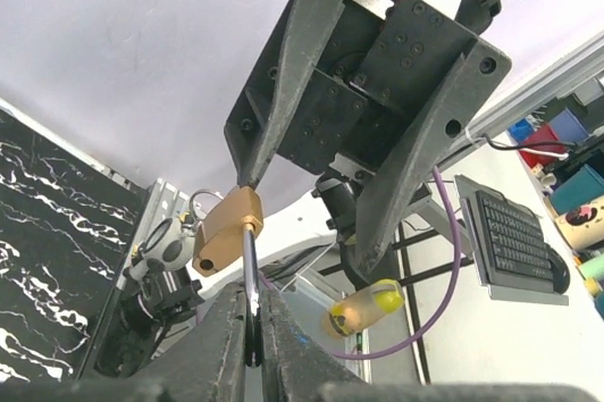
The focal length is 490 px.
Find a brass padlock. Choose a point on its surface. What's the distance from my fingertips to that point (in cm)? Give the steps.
Where the fingertips would meet: pixel (252, 296), depth ≈ 14.9 cm
Brass padlock: pixel (237, 212), depth ≈ 17.5 cm
Forward = object depth − fingertip depth = 17.5 − 14.9 = 2.6 cm
Right of the fingertips ≈ -0.6 cm
Down from the fingertips ≈ -2.6 cm
Distance = √(forward² + right² + down²) = √(2.6² + (-0.6)² + (-2.6)²) = 3.7 cm
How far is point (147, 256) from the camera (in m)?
0.654
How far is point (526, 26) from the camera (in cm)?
66.5
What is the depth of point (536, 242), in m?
0.897
